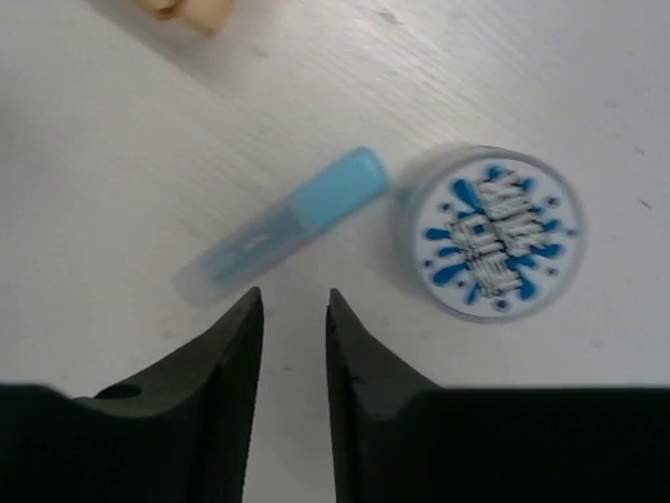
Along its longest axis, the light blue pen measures 12 centimetres.
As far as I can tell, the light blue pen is 24 centimetres from the camera.
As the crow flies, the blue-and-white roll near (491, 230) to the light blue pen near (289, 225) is 10 centimetres.
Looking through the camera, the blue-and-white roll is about 18 centimetres away.
